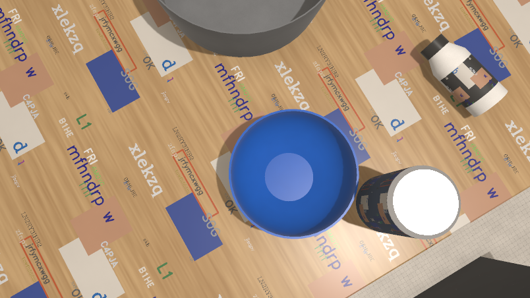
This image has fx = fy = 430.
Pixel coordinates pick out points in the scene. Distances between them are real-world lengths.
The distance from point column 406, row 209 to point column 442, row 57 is 20.6 cm.
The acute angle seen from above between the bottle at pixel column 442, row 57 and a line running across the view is 48 degrees.
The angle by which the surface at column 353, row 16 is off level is 0 degrees.
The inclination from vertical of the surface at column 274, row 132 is 43 degrees.
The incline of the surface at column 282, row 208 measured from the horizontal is 32 degrees.
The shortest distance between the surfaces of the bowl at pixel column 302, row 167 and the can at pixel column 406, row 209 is 1.3 cm.
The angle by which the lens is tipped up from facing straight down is 8 degrees.
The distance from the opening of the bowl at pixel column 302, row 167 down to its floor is 5.5 cm.
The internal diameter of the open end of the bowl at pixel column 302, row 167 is 13.1 cm.
